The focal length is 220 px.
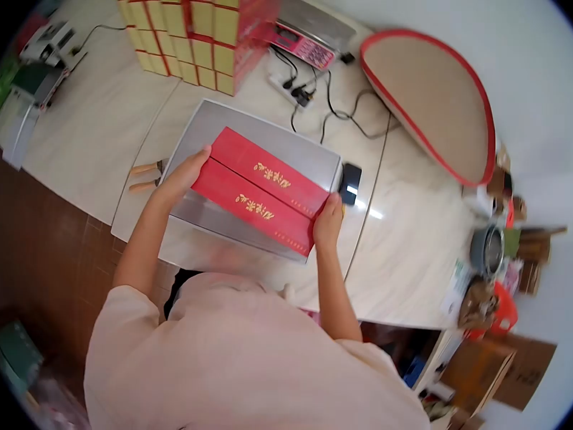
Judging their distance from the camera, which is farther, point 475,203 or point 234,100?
point 475,203

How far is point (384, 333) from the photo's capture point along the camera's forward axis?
1509mm

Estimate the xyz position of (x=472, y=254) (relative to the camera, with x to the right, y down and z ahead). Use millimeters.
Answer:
(1036, 220, 897)

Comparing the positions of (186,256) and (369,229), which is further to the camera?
(369,229)

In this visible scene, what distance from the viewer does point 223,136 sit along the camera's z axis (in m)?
0.377

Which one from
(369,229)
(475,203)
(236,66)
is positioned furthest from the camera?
(475,203)

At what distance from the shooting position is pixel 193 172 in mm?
349

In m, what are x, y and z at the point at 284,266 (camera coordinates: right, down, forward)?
(-0.007, 0.149, 0.632)

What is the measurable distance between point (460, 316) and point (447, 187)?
77.5cm

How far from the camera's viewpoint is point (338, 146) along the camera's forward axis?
70.6cm

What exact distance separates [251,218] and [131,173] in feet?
1.457

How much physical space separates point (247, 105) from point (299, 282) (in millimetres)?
579

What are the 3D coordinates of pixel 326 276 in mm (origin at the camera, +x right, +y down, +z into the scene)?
(73, 114, 395)

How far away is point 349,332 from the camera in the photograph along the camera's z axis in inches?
14.45

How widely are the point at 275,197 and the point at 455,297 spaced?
1.145 m

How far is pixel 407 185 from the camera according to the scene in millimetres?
787

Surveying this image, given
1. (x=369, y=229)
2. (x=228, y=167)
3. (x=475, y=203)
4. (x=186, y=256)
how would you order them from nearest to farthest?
(x=228, y=167), (x=186, y=256), (x=369, y=229), (x=475, y=203)

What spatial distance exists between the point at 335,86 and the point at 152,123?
2.169ft

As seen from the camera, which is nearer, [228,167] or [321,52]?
[228,167]

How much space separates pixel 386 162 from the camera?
0.765 metres

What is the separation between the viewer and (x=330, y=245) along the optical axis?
396 mm

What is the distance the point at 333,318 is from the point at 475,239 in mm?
1068

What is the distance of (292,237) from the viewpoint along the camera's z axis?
1.343ft
